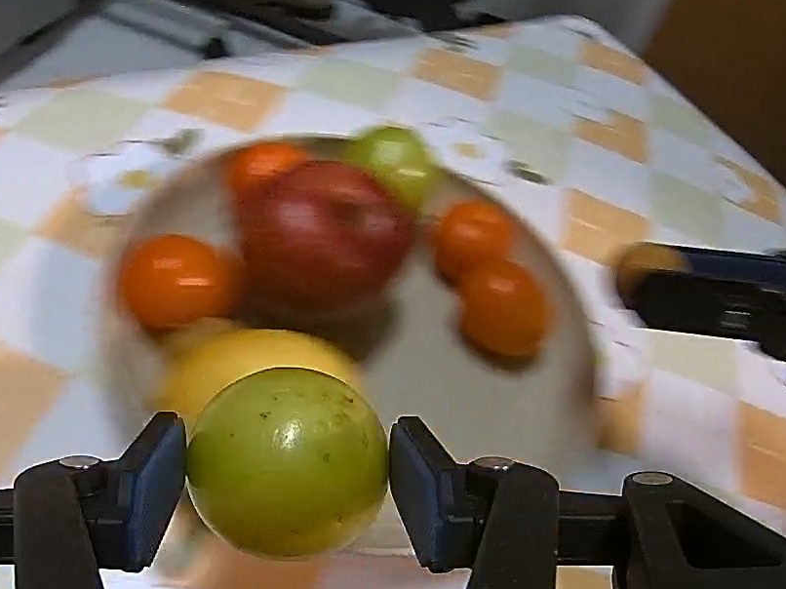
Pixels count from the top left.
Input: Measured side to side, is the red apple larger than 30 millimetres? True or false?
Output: true
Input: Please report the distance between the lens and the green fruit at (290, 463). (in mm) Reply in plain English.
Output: Around 135 millimetres.
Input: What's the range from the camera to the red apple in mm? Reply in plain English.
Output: Around 250 millimetres.
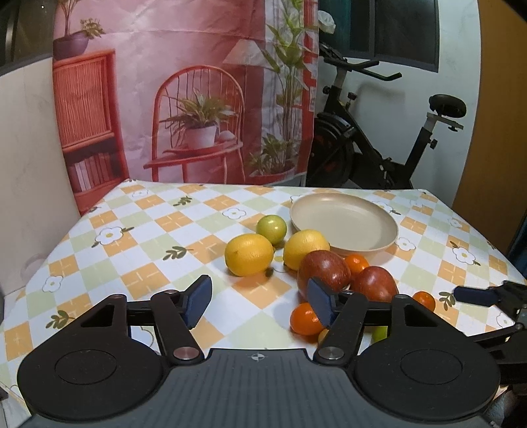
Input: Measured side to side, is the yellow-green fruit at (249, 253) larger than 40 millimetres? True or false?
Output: true
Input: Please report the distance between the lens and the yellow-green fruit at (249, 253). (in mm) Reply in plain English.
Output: Around 299 millimetres.
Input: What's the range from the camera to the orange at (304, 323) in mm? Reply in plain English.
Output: Around 235 millimetres.
